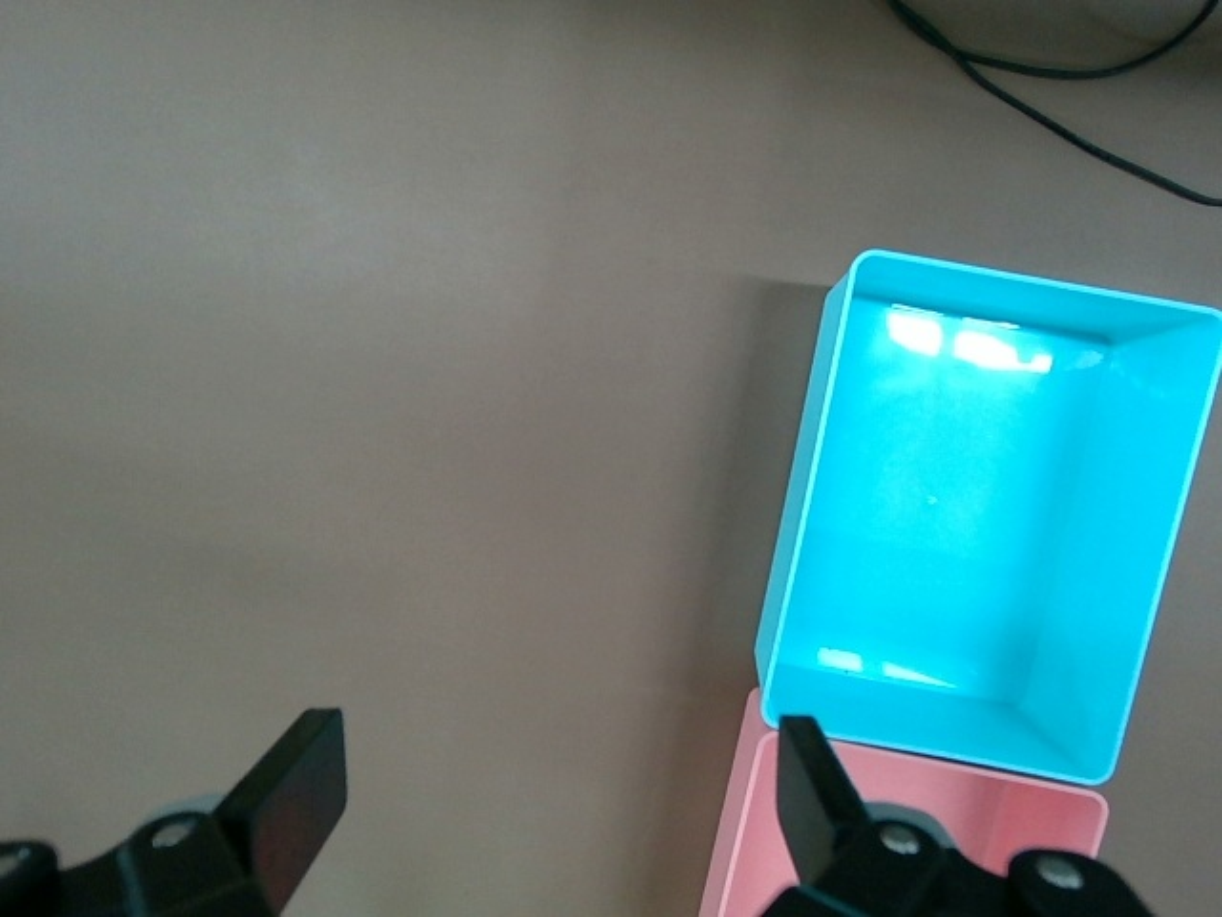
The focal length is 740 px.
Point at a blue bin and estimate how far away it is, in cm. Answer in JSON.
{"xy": [1003, 425], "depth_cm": 57.0}
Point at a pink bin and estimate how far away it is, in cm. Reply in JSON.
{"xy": [995, 812], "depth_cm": 59.9}
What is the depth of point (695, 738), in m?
0.603
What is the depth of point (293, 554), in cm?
59.8
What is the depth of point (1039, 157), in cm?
54.5
